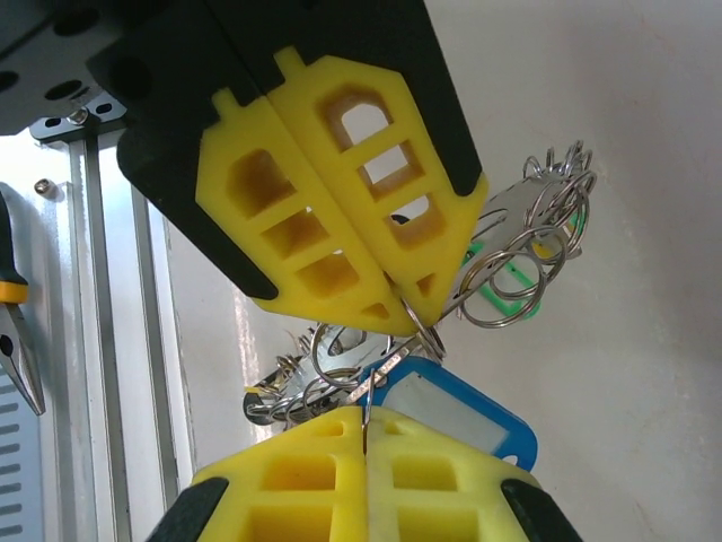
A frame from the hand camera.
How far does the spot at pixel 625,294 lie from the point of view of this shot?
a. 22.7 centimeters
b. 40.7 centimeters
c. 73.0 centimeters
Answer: a. 22.7 centimeters
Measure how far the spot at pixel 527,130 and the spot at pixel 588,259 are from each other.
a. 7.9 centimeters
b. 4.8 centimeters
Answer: a. 7.9 centimeters
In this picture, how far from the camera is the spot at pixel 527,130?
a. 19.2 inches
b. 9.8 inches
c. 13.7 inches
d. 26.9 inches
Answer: b. 9.8 inches
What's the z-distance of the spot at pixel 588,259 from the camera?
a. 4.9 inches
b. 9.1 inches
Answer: b. 9.1 inches
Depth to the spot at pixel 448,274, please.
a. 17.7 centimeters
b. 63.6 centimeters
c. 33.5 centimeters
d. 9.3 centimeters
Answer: d. 9.3 centimeters
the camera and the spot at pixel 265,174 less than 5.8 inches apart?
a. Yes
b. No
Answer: a. Yes
